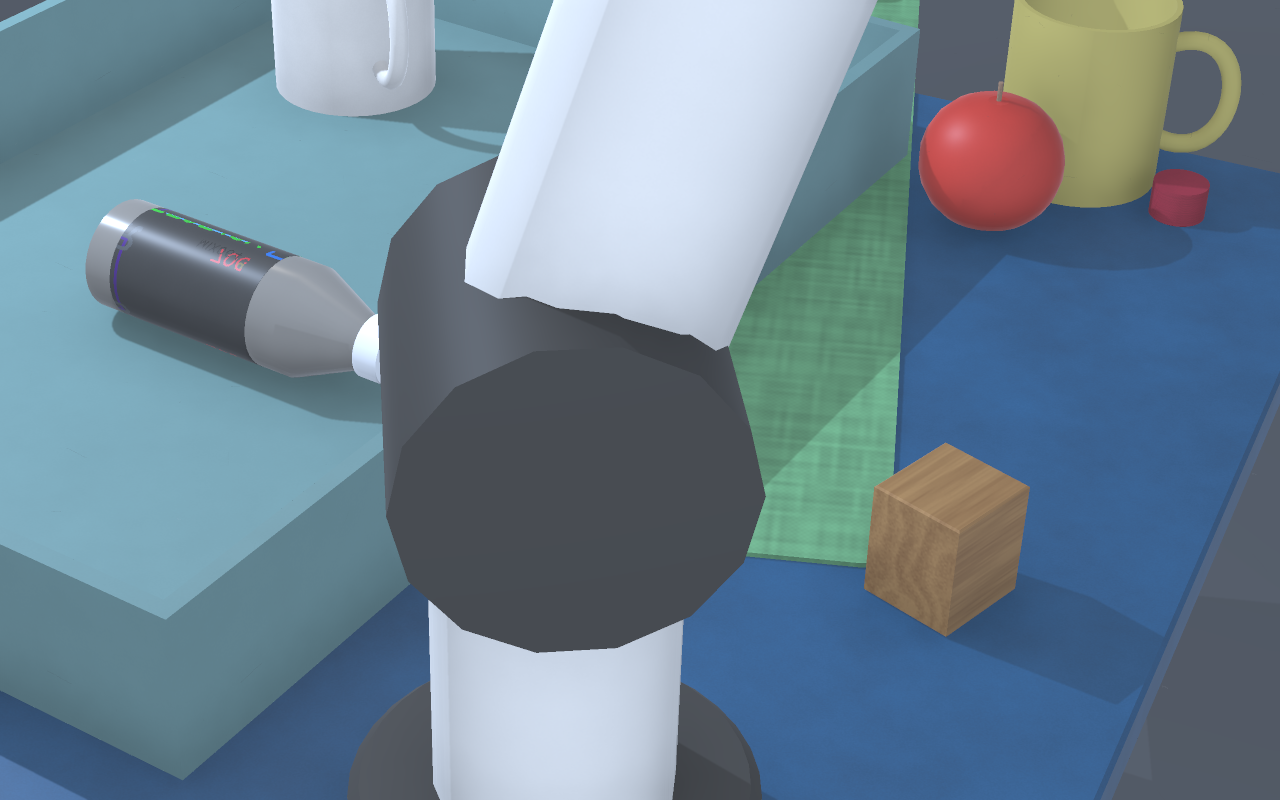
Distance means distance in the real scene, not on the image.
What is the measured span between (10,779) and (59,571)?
0.275 feet

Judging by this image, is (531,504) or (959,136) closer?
(531,504)

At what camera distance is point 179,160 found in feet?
4.09

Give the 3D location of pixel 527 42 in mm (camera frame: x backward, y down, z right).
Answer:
(-1380, -211, -67)

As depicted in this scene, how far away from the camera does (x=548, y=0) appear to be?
53.41 inches

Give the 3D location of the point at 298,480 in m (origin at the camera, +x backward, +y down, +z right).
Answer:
(-1.006, 0.035, -0.147)

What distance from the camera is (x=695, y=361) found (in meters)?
0.66

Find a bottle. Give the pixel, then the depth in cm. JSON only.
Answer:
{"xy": [231, 293], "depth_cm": 105.1}

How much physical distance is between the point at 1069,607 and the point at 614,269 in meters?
0.37

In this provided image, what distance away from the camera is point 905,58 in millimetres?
1237

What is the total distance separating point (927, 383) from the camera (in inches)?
43.08

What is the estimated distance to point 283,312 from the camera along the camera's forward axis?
103.9 centimetres

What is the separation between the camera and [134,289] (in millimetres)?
1077

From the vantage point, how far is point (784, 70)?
0.63m

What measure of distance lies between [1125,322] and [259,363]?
421mm

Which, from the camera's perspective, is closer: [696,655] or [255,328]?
[696,655]

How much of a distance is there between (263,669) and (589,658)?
193 mm

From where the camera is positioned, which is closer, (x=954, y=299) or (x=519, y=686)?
(x=519, y=686)

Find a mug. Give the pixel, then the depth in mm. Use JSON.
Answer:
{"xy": [1111, 88], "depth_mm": 1205}
